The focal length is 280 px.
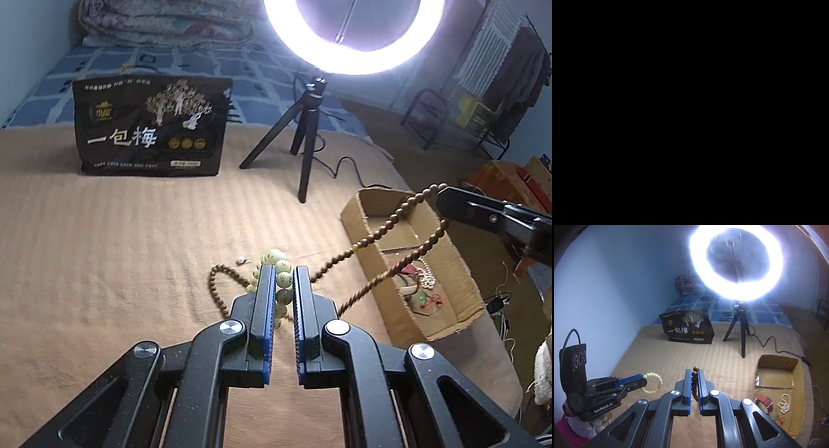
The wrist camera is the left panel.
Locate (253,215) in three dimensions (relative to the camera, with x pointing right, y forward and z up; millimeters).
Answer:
(-34, 410, 13)

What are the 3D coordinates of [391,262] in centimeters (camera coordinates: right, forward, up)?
(18.8, 42.2, -6.4)

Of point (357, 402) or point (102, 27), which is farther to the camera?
point (102, 27)

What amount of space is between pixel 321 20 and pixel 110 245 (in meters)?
0.397

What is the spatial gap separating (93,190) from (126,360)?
36.9cm

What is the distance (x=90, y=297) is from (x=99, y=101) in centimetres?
25.7

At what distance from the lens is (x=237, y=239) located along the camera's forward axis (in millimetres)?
374

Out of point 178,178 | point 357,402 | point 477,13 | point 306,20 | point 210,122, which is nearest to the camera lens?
point 357,402

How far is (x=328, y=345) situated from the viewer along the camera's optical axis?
7.9 centimetres

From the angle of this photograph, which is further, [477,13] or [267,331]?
[477,13]

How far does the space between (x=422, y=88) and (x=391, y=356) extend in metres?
2.366

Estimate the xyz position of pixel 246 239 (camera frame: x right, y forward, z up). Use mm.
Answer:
(-41, 377, -21)

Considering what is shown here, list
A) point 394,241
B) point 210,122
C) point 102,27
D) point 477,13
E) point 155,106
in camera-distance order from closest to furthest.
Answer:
1. point 155,106
2. point 210,122
3. point 394,241
4. point 102,27
5. point 477,13

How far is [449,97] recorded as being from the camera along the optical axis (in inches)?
61.80

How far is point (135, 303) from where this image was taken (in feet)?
0.890

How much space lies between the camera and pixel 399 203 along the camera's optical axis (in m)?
0.479

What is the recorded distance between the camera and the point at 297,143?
20.37 inches

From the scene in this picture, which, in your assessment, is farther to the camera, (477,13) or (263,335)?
(477,13)

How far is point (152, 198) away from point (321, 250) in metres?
0.259

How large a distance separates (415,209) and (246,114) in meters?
0.441

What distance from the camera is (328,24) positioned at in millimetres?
290

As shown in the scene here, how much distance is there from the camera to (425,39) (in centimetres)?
29.5

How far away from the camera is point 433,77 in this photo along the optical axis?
1654mm
